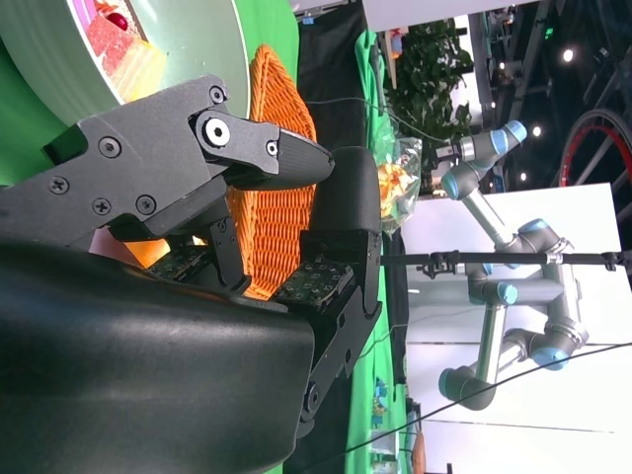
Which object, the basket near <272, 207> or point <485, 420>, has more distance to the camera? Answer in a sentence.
In terms of distance to the camera, between the basket near <272, 207> and point <485, 420> the larger belongs to point <485, 420>.
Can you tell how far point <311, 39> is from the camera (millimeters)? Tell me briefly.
Measured from the camera, point <311, 39> is 1147 millimeters away.
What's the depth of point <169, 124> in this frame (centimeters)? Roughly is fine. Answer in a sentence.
The estimated depth of point <169, 124> from the camera is 10 centimeters.
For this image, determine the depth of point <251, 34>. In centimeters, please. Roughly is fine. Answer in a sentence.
Relative to the camera, point <251, 34> sits at a depth of 58 centimeters.
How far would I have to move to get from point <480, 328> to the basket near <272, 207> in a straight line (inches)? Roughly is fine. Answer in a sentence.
The straight-line distance between point <480, 328> and the basket near <272, 207> is 59 inches.
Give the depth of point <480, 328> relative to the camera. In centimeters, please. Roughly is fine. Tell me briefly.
Point <480, 328> sits 174 centimeters from the camera.
